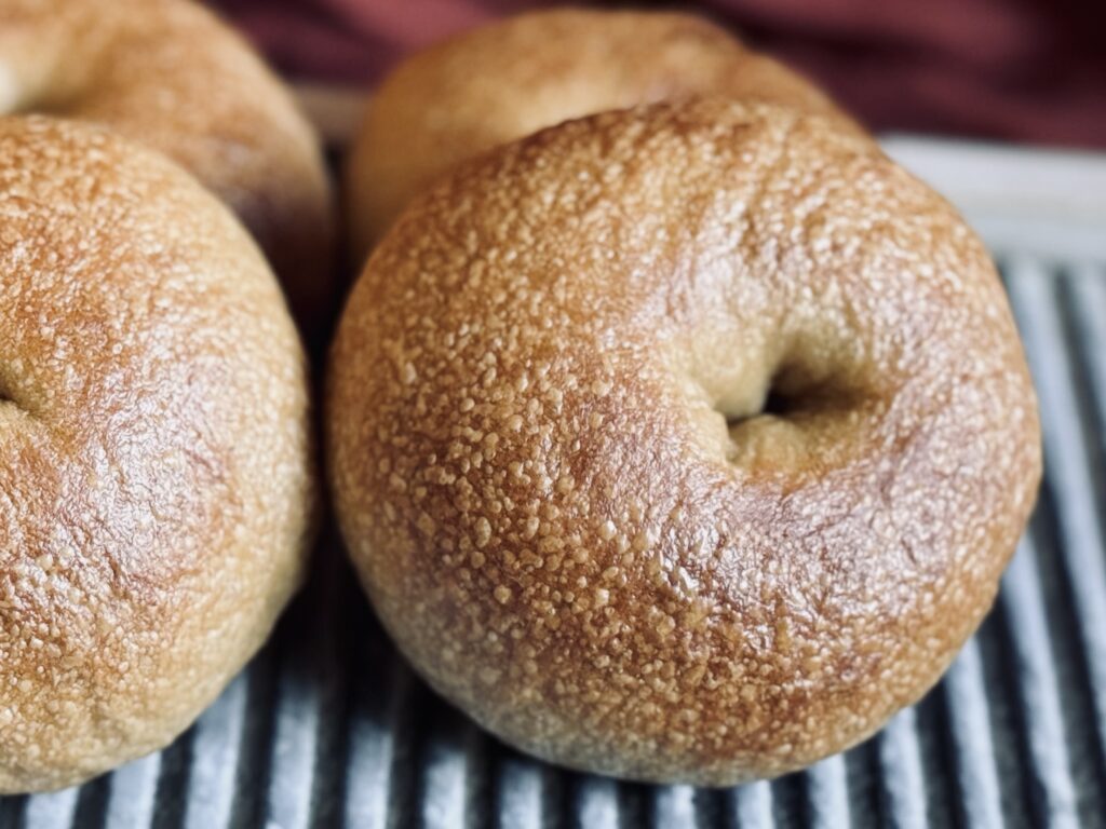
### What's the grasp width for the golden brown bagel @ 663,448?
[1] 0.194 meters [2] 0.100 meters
2

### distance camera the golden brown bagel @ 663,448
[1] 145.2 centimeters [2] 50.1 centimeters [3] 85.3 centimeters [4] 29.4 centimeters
4

